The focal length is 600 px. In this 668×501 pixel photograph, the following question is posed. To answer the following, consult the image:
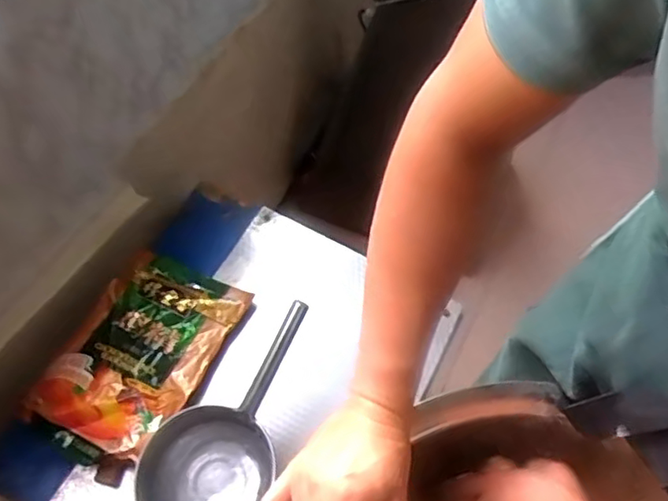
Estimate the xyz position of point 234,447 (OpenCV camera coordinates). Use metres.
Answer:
(-0.132, 0.261, 0.802)

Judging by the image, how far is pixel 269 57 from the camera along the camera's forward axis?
117.8 cm

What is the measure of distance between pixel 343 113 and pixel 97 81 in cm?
79.5

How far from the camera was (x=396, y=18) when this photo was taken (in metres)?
1.148

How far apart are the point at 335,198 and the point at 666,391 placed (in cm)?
122.0

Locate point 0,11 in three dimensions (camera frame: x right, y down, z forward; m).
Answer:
(-0.320, -0.230, 0.590)

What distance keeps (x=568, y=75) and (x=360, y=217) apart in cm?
125.3

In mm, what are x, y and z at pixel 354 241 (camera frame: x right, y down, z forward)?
(55, -23, 1540)

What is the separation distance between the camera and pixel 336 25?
1.342 m

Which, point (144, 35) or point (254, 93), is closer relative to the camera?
point (144, 35)

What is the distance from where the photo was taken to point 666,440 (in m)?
0.369

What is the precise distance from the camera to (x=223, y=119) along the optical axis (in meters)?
1.123

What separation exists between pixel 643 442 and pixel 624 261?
14.1 cm

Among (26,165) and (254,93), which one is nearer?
(26,165)

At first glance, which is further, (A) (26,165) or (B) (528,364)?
(A) (26,165)

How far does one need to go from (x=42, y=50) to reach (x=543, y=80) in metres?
0.571

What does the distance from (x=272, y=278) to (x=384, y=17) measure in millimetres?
554

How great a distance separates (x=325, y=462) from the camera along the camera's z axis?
1.463ft

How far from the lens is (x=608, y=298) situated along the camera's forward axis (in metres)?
0.463

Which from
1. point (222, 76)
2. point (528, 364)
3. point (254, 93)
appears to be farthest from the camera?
point (254, 93)

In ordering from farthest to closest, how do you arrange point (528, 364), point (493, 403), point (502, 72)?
1. point (528, 364)
2. point (493, 403)
3. point (502, 72)

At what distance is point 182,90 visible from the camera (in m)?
0.967

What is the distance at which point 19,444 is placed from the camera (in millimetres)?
912
